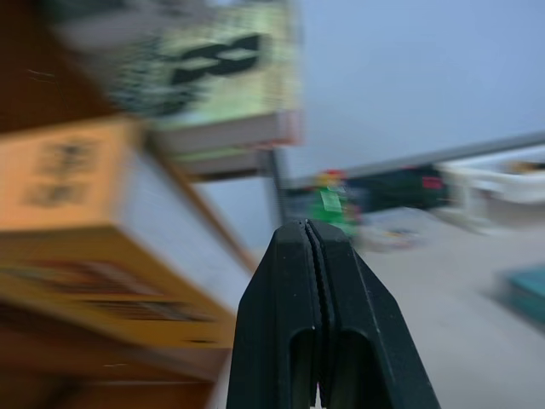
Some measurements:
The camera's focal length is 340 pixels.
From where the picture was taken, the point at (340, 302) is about 6 cm away.
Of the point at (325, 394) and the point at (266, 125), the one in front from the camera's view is the point at (325, 394).
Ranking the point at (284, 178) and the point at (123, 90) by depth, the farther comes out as the point at (284, 178).
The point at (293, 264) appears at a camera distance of 7 cm.
